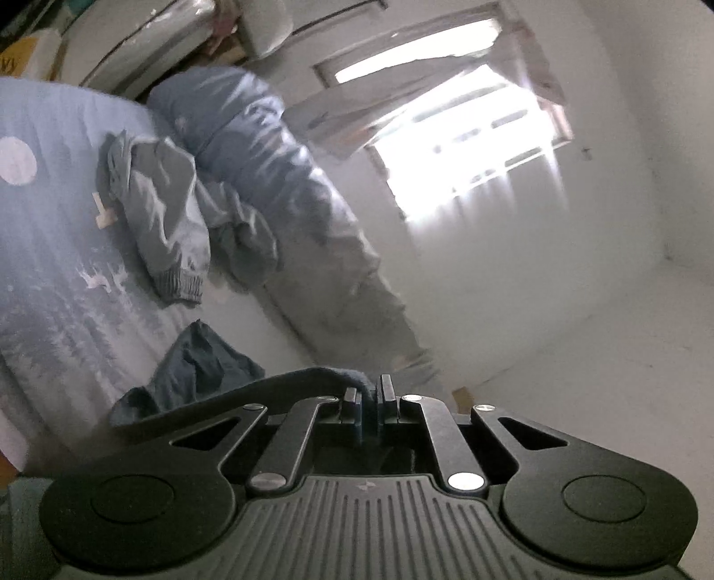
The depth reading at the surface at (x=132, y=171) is 0.39 m.
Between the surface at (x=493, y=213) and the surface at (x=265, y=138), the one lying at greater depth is the surface at (x=493, y=213).
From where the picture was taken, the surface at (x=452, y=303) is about 1.67 m away.
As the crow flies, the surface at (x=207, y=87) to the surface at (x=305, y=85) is 0.71 m.
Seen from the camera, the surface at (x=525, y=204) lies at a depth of 1.52 m.
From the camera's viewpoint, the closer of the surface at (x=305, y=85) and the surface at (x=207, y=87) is the surface at (x=207, y=87).
